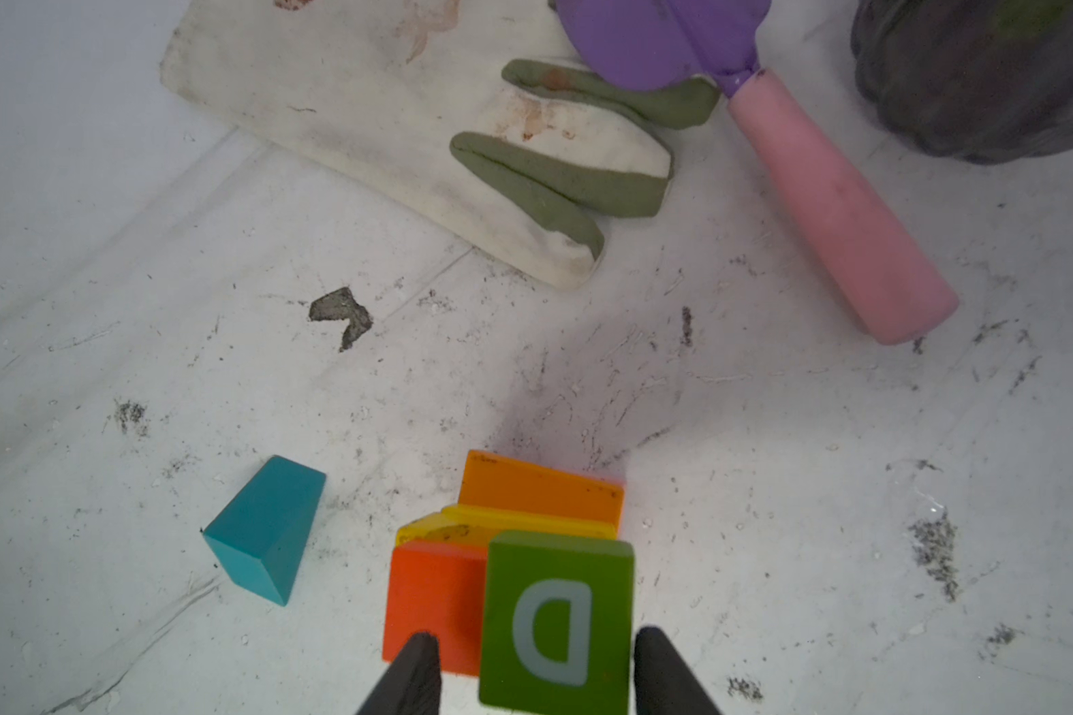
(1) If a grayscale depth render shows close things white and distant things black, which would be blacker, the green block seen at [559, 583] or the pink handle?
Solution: the pink handle
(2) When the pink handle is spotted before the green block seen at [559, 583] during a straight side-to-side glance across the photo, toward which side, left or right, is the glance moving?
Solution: left
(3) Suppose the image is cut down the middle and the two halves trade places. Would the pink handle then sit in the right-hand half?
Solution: no
